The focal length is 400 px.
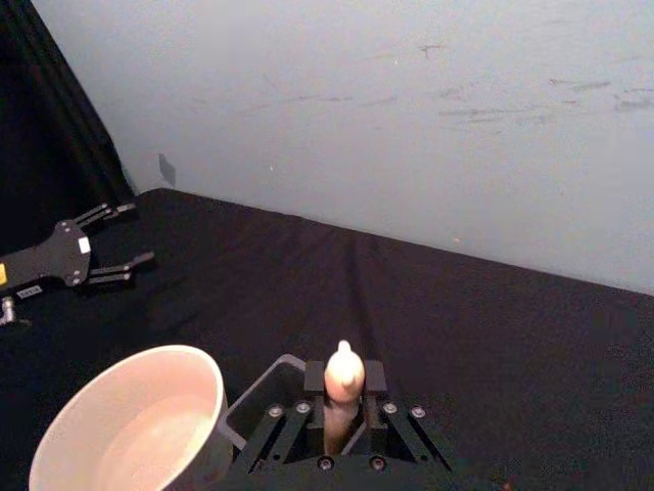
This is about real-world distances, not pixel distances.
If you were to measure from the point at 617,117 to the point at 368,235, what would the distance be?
0.951 ft

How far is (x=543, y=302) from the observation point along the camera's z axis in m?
0.367

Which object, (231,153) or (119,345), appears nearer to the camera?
(119,345)

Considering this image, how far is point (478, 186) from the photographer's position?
0.401m

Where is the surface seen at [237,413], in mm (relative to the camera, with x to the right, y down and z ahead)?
(-42, 81, 193)

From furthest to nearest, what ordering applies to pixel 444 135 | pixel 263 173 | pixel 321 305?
pixel 263 173, pixel 321 305, pixel 444 135

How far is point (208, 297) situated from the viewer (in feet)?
1.627

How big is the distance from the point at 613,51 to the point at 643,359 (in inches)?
8.87

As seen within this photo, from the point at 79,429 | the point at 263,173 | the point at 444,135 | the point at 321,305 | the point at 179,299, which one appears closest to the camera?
the point at 79,429

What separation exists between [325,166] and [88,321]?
364 millimetres

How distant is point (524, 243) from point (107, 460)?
0.416 m

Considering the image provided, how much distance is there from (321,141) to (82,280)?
0.306 metres

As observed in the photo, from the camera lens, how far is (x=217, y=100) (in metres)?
0.595

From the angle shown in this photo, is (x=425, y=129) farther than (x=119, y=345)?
No

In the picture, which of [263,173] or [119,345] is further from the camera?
[263,173]

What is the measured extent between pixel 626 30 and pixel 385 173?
0.247m

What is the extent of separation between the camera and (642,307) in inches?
13.22

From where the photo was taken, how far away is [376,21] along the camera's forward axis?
1.225ft

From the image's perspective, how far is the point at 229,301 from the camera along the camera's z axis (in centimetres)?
48.0

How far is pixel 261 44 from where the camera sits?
0.479 meters

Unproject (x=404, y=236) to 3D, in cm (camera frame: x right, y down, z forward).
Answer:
(9.9, -1.1, 50.5)

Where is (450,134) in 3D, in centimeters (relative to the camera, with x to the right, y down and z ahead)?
(12.2, -10.8, 39.0)

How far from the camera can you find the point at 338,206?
0.552 metres
